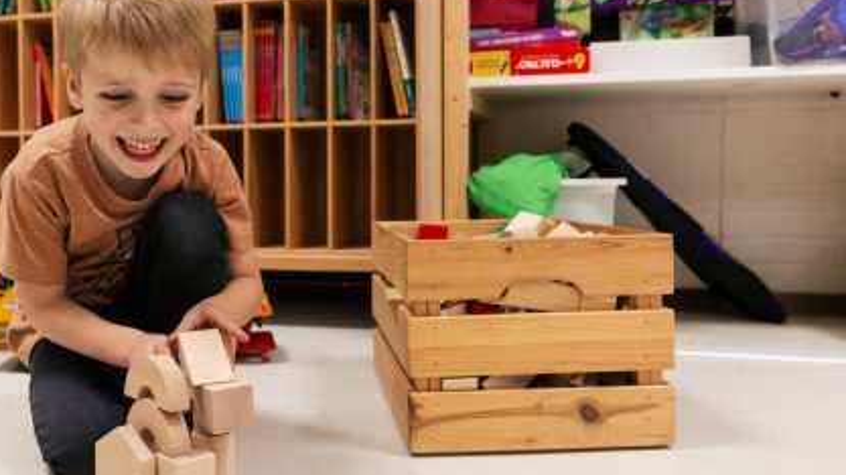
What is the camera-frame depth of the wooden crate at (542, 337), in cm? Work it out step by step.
Opposite edges: (372, 337), (675, 337)
True size across the line of sight ≈ 36.7 cm
Apparent size = 675 − 372 = 303 px
Focal length ≈ 840 px
Depth = focal length × true size ÷ apparent size = 840 × 36.7 ÷ 303 = 101.7 cm
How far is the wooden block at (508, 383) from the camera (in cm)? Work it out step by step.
Opposite edges: (482, 382), (532, 380)
True size across the line of sight ≈ 6.4 cm
Apparent size = √((532 − 482)² + (382 − 380)²) = 50 px
Depth = focal length × true size ÷ apparent size = 840 × 6.4 ÷ 50 = 107.5 cm
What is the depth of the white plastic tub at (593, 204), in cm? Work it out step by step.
Opposite edges: (552, 216), (625, 179)
True size across the line of sight ≈ 17.5 cm
Apparent size = √((625 − 552)² + (216 − 179)²) = 82 px
Depth = focal length × true size ÷ apparent size = 840 × 17.5 ÷ 82 = 179.3 cm
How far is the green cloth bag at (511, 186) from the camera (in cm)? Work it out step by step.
Opposite edges: (467, 181), (568, 175)
True size across the line of sight ≈ 21.6 cm
Apparent size = √((568 − 467)² + (181 − 175)²) = 101 px
Depth = focal length × true size ÷ apparent size = 840 × 21.6 ÷ 101 = 179.6 cm
